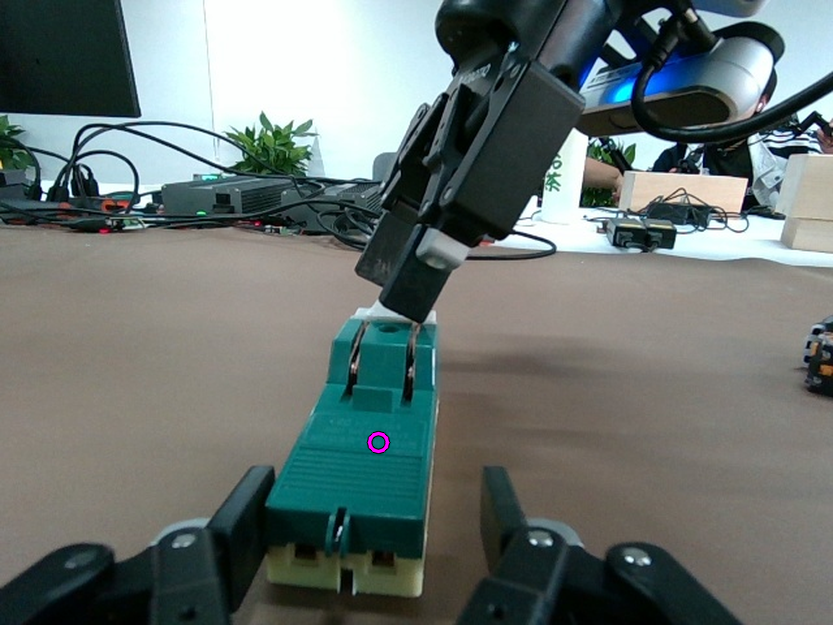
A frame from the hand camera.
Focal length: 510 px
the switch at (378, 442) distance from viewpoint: 163 mm
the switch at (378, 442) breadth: 44 mm
